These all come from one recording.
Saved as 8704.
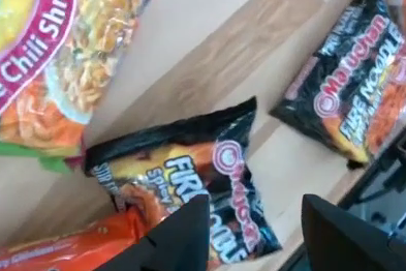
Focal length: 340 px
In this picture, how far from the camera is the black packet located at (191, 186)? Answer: 0.223 meters
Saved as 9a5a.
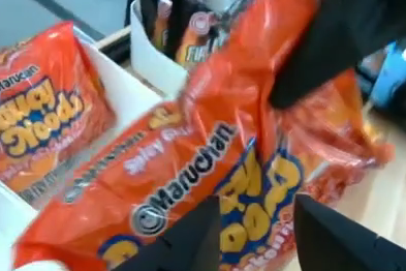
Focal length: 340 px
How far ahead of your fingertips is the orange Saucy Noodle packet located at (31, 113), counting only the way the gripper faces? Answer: 0.158 meters
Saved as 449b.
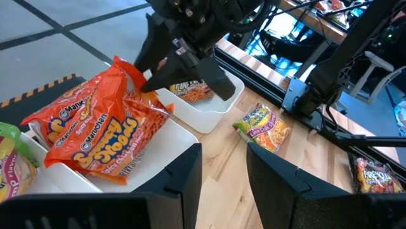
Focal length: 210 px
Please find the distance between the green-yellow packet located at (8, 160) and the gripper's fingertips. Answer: 0.229 meters
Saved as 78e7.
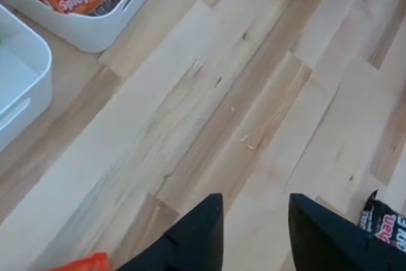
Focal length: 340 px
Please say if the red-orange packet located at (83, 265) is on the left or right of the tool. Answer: Left
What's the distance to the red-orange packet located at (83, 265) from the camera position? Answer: 0.295 meters
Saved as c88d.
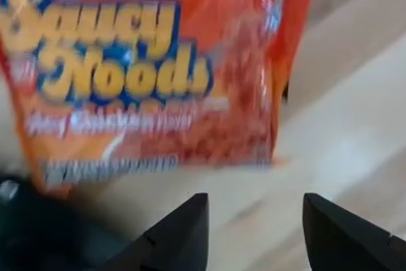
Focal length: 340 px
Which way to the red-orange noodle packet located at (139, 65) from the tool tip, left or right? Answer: Left
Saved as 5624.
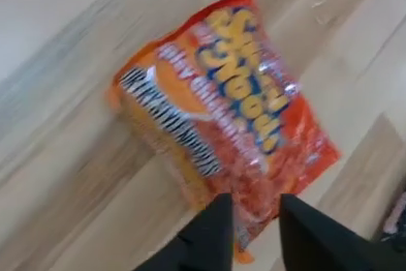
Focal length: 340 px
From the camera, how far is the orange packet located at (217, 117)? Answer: 0.185 meters
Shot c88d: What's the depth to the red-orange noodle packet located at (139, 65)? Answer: 0.143 meters
